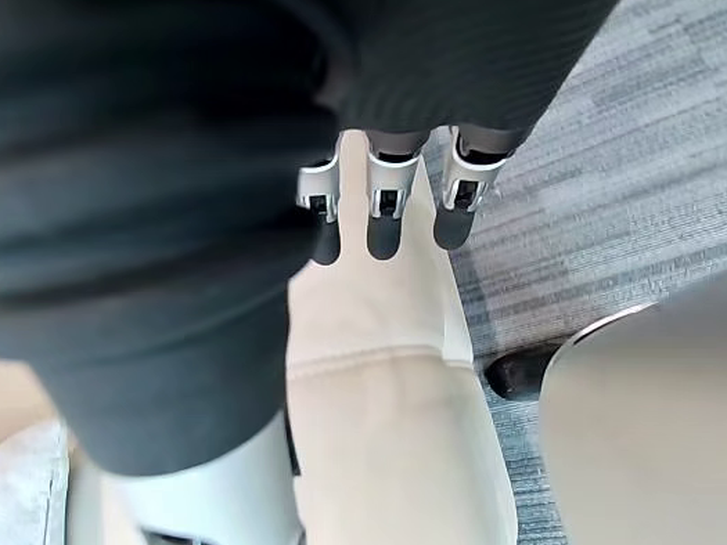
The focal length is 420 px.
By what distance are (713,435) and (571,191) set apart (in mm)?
541

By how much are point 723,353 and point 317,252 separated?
15.5 cm

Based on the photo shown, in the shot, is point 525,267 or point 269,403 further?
point 525,267

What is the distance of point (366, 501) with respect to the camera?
0.822 ft

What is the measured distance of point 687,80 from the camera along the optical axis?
1.897ft

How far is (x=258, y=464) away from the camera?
66mm

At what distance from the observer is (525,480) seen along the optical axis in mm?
554

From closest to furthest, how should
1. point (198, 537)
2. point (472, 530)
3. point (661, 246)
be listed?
1. point (198, 537)
2. point (472, 530)
3. point (661, 246)

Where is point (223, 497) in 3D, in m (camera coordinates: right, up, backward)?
(-0.022, -0.035, -0.063)

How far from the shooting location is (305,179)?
13.8 cm

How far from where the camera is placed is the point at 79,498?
30.5cm

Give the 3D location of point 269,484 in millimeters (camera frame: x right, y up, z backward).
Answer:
(-16, -35, -68)

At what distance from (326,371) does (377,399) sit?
3.8 cm

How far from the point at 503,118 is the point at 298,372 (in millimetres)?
218

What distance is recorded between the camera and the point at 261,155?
0.166ft

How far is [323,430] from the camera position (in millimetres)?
263

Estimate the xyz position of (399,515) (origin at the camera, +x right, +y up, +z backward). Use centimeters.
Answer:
(2.2, -14.7, -25.1)

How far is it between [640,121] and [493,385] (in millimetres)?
411

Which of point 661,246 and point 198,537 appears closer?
point 198,537

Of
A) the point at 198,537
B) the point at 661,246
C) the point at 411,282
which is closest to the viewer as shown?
the point at 198,537

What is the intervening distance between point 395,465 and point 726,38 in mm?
701

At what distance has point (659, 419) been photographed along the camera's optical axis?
0.517 feet

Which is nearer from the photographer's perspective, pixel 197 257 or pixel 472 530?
pixel 197 257
